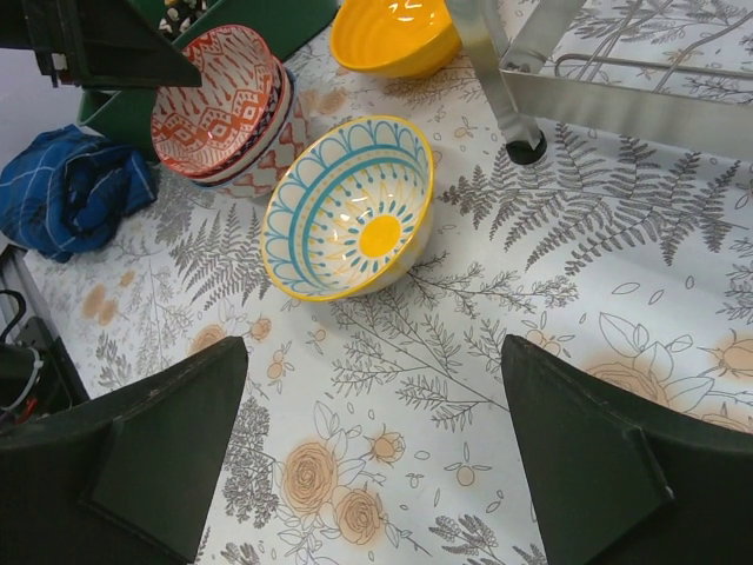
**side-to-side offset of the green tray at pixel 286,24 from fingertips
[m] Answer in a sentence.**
Compared with the fingertips, the green tray at pixel 286,24 sits off to the side by 0.089 m left.

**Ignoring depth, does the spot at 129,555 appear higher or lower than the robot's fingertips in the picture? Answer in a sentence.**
The spot at 129,555 is lower in the picture.

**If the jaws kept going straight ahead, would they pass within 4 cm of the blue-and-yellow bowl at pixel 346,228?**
nope

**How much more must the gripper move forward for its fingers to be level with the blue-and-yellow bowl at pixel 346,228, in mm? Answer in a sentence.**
The along-axis distance from the fingertips to the blue-and-yellow bowl at pixel 346,228 works out to 155 mm.

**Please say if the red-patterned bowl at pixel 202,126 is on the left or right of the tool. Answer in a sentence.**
Compared with the jaws, the red-patterned bowl at pixel 202,126 is off to the left.

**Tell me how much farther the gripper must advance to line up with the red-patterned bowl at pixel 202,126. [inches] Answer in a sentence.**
The along-axis distance from the fingertips to the red-patterned bowl at pixel 202,126 works out to 10.7 in.

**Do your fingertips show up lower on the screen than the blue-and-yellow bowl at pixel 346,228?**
Yep.

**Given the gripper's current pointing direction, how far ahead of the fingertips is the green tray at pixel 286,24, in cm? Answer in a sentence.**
Looking down the gripper's axis, the fingertips are behind the green tray at pixel 286,24 by 40.5 cm.

